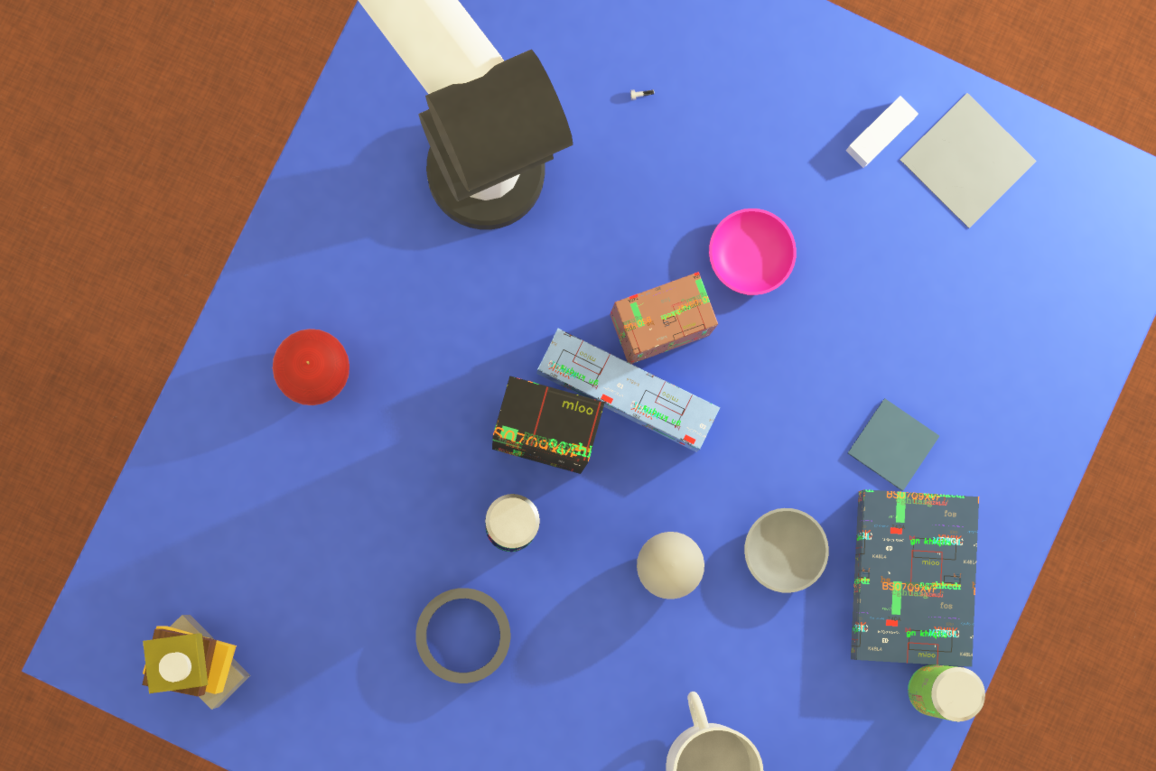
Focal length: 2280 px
**Question:** In three-dimensional space, how far apart are the point at column 964, row 222 and the box at column 628, row 390?
1. 0.89 m 2. 0.40 m 3. 0.18 m 4. 0.08 m
**Answer:** 2

**Question:** At what distance from the camera does the point at column 432, row 605 appear?
1. 3.85 m 2. 2.33 m
**Answer:** 2

**Question:** What depth does the camera see the can at column 511, row 523 at?
1. 3.46 m 2. 2.23 m
**Answer:** 2

**Question:** distance camera the bowl at column 752, row 251
1. 1.30 m 2. 0.71 m 3. 2.40 m
**Answer:** 3

